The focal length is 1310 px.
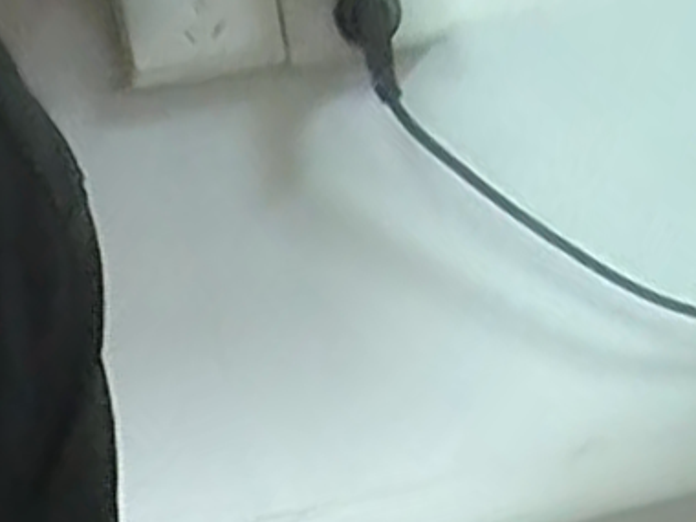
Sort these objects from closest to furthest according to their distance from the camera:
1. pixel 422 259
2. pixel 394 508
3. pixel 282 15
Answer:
pixel 282 15
pixel 422 259
pixel 394 508

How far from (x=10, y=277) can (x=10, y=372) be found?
0.01m

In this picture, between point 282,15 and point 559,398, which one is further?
point 559,398

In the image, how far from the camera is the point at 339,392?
0.83m

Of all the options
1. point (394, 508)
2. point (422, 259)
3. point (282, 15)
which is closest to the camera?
point (282, 15)

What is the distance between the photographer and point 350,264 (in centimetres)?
79.2

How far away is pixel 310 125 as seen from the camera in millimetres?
745

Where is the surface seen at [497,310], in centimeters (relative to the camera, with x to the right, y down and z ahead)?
(9.2, 3.1, 80.3)

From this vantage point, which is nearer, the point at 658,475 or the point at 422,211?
the point at 422,211

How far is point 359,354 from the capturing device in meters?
0.82

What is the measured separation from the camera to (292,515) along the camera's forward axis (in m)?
0.86

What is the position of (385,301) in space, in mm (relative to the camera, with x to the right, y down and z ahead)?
(23, 25, 805)

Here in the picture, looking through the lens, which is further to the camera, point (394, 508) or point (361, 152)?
point (394, 508)

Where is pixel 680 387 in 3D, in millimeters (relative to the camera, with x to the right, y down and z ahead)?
(213, 81, 828)

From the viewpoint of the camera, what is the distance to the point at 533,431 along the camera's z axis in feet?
2.76

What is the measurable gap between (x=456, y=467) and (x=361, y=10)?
32.2cm

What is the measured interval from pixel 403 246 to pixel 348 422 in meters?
0.13

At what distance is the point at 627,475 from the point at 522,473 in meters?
0.07

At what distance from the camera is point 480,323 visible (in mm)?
809

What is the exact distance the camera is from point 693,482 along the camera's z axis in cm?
89.2

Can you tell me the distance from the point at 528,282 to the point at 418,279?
0.219 feet

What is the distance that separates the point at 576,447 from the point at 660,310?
0.12 metres

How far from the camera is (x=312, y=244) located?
0.79 metres
